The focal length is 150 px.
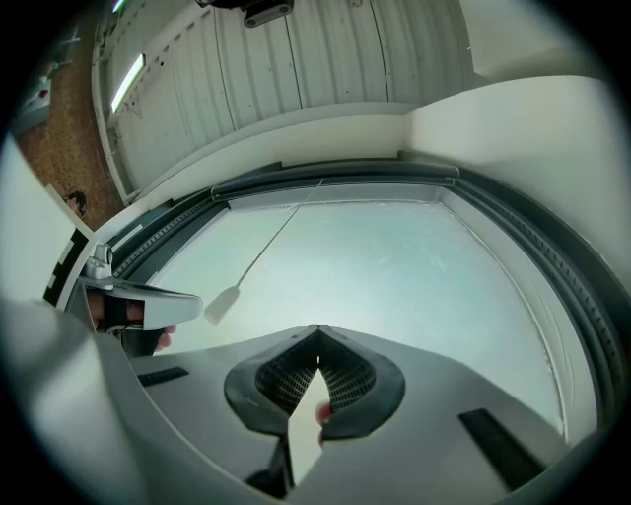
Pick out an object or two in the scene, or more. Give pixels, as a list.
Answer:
- strip lamp (129,84)

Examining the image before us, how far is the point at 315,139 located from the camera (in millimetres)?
901

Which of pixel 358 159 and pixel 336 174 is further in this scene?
pixel 358 159

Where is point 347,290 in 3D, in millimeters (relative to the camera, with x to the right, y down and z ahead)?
(37, 48, 188)

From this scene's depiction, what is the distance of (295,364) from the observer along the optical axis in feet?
0.256

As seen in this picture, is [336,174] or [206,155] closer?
[336,174]

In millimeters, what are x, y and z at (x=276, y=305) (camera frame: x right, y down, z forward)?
(-55, 67, 183)

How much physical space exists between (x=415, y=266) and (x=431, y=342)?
0.114m

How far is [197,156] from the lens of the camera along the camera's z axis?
3.631 ft

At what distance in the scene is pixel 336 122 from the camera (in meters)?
0.806

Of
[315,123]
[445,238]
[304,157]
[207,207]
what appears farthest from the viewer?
[304,157]

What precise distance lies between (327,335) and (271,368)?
4.4 cm

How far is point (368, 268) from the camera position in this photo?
21.3 centimetres

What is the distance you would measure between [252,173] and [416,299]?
0.955m

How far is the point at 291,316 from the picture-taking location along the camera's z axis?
16.8 cm

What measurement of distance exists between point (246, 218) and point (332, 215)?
0.278 metres

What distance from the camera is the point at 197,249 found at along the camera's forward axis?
33.8 centimetres

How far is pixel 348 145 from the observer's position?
35.17 inches
